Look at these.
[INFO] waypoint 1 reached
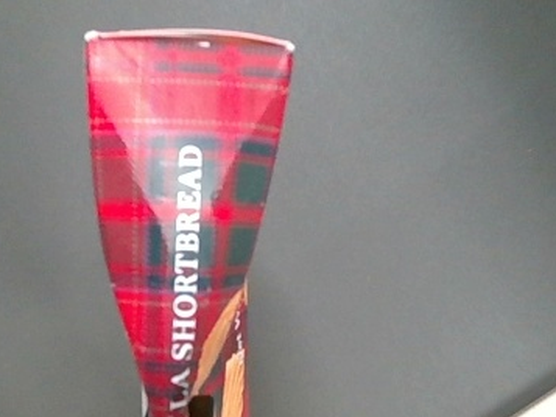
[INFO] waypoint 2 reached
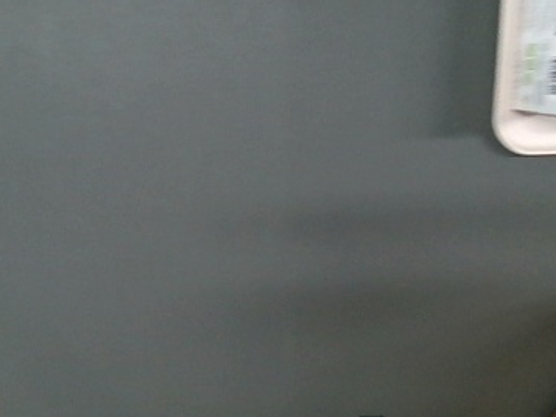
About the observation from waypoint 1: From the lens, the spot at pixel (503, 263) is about 45 cm away.
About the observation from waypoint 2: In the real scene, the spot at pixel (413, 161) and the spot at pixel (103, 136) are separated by 29 cm, point to point.
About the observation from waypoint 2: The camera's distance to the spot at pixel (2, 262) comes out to 57 cm.
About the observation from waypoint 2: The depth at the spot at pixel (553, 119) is 57 cm.
